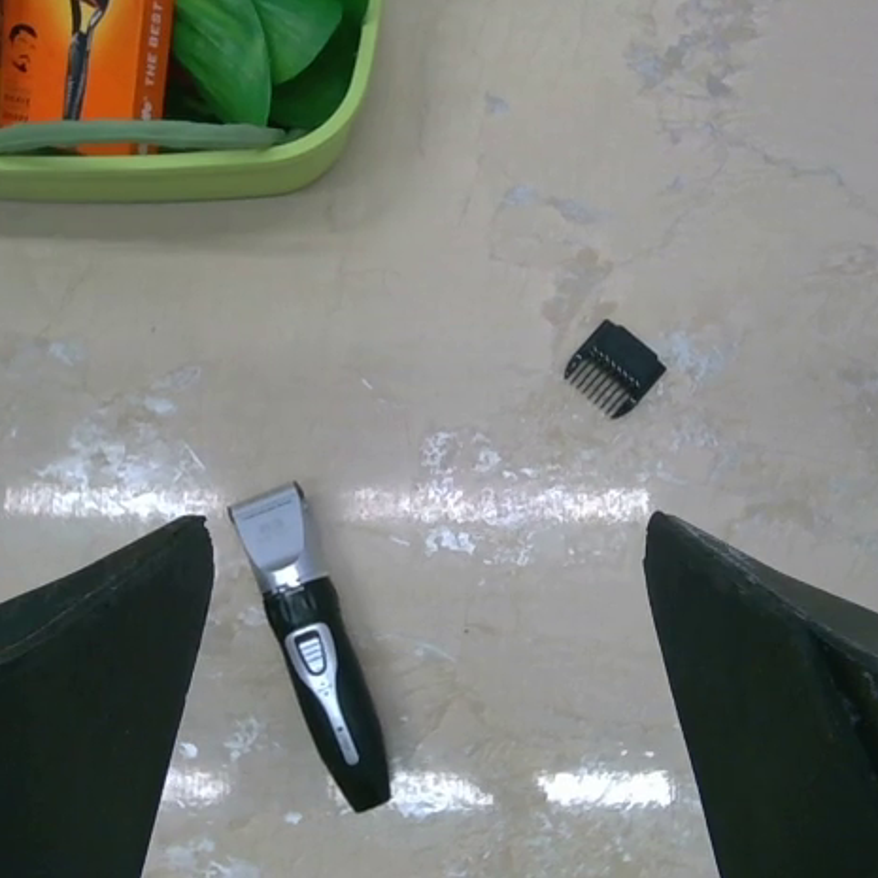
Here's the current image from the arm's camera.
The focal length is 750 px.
**Question:** If the slim black hair clipper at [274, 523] tows the black guide comb behind it, which way is the pair heading in the image, left or right?
**Answer:** left

**Question:** To keep clear of the black guide comb, which way should the gripper head, right or left, from the camera's view?
**Answer:** left

**Question:** Which sideways error, left or right from the camera's view, does the slim black hair clipper have when the gripper is the reference?
**Answer:** left

